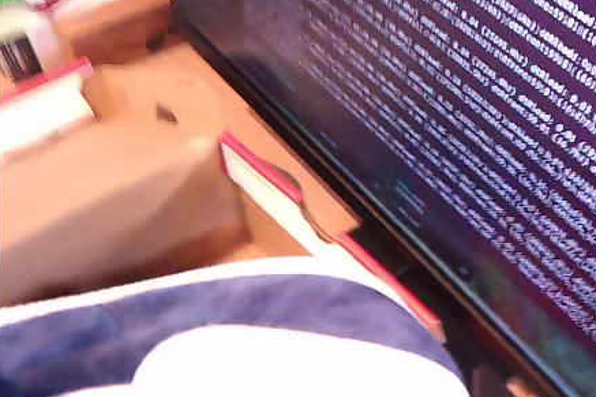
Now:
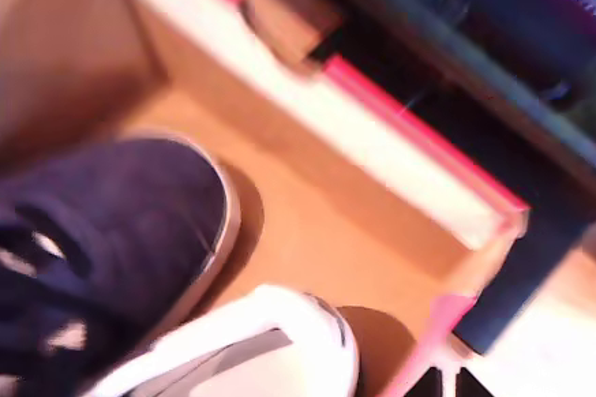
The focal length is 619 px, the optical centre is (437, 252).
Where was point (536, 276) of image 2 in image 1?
hidden
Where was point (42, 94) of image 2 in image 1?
[175, 240]
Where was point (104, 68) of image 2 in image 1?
[214, 229]
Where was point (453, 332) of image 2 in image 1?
out of view
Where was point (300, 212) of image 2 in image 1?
hidden
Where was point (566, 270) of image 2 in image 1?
hidden
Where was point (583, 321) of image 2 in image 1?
out of view
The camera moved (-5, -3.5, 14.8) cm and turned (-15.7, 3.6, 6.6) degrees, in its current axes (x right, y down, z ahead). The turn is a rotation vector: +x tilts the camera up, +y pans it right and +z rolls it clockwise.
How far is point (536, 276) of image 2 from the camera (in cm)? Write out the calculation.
Match in image 1: hidden, so can't triangulate
Depth ≈ 32.4 cm
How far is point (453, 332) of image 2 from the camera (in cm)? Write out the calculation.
Match in image 1: out of view, so can't triangulate
Depth ≈ 30.6 cm
